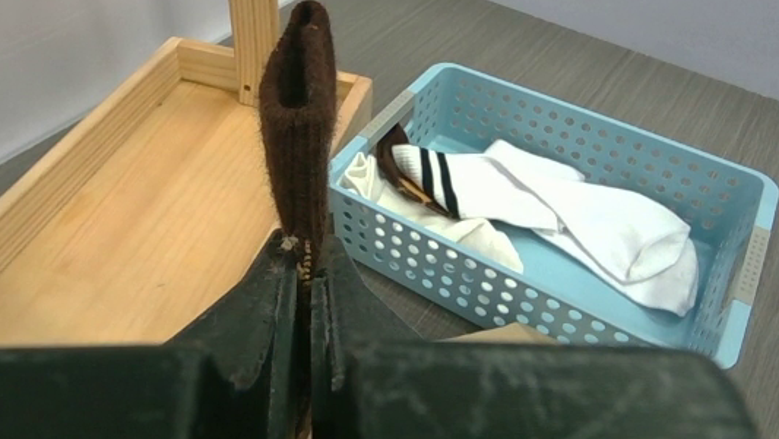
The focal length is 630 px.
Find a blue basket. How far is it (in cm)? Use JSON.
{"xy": [461, 110], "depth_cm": 61.7}
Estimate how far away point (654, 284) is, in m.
0.497
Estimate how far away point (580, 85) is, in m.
0.722
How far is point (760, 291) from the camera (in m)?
0.505
